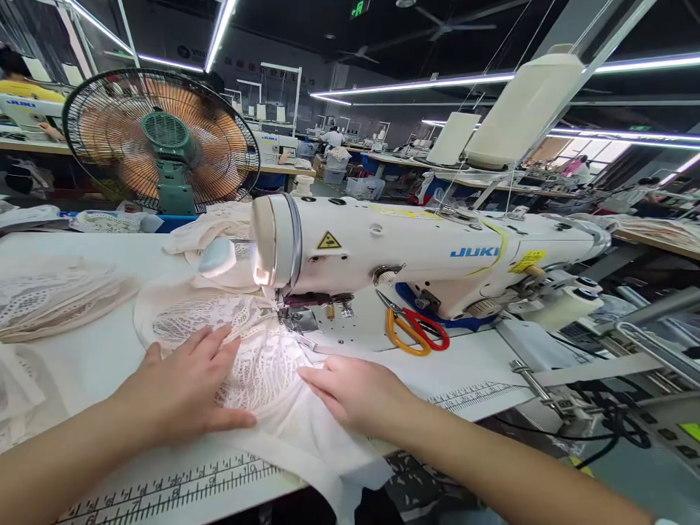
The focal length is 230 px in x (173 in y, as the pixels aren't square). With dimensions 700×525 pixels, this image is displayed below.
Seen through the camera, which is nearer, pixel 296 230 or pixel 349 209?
pixel 296 230

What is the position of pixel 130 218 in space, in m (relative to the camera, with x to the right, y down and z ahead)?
(-0.542, -0.146, 0.507)

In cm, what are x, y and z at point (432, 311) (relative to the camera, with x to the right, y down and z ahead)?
(13.8, 11.2, 41.7)

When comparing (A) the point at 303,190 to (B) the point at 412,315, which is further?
(B) the point at 412,315

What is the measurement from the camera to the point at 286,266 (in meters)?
0.179

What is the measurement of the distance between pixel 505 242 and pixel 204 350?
36.1 cm

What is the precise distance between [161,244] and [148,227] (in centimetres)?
20.0

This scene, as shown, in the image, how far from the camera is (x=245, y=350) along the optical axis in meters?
0.266

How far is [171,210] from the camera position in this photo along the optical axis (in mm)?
593

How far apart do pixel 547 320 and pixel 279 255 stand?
510 mm

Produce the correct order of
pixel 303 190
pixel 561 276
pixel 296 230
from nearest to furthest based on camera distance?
pixel 296 230, pixel 303 190, pixel 561 276

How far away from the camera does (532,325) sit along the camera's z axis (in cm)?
45.2

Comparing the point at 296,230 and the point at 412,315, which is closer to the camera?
the point at 296,230

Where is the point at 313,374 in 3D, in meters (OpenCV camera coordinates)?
(-0.041, 0.160, 0.246)

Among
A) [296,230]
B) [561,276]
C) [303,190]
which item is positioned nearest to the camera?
[296,230]

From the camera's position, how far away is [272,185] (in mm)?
1901

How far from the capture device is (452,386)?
323 millimetres

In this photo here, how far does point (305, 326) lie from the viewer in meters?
0.345

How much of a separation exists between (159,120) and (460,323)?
0.834m

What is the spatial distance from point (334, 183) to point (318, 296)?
4.493m

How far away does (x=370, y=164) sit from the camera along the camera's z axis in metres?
3.687

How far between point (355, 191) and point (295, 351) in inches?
138.55

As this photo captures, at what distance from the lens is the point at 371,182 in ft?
11.638
